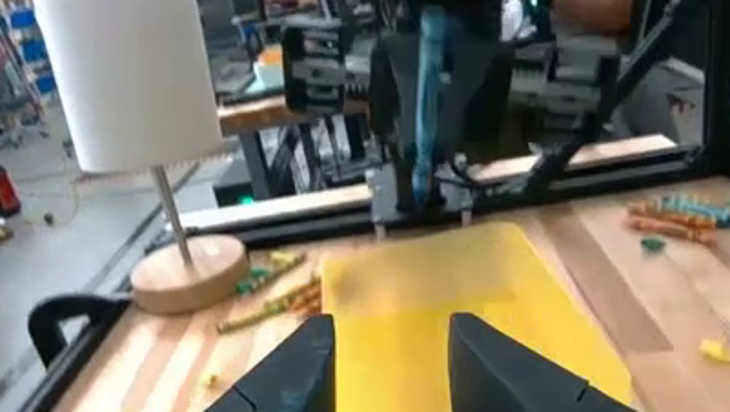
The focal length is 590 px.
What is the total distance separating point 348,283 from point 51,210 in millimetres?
4425

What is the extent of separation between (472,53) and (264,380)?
0.886 ft

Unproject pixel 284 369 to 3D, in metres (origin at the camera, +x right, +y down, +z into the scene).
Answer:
(-0.011, 0.022, 0.078)

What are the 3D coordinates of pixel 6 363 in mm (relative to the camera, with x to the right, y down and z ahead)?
(-1539, 674, 2413)

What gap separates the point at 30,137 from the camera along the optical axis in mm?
5879

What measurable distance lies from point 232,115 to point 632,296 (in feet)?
4.714

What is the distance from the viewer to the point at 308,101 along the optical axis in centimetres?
36.4

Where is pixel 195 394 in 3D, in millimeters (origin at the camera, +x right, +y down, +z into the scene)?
(-154, 171, 519)

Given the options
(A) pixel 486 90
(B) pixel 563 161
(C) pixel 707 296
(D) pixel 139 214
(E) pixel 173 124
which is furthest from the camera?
(D) pixel 139 214

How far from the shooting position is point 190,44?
58.7 cm

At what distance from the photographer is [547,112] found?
334 millimetres

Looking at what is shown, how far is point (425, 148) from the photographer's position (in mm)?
290

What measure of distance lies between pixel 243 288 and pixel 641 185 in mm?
501

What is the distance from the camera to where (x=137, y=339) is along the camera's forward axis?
628mm

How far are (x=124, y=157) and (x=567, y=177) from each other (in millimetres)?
532

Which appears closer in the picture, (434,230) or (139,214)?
(434,230)

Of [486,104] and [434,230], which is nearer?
[486,104]

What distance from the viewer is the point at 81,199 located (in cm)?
444.1

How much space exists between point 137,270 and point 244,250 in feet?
0.444

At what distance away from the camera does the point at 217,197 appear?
237.8 centimetres

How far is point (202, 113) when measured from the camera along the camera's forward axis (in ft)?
2.016

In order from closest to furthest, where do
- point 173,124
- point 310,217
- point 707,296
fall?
point 707,296, point 173,124, point 310,217

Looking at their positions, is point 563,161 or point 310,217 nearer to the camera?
point 563,161
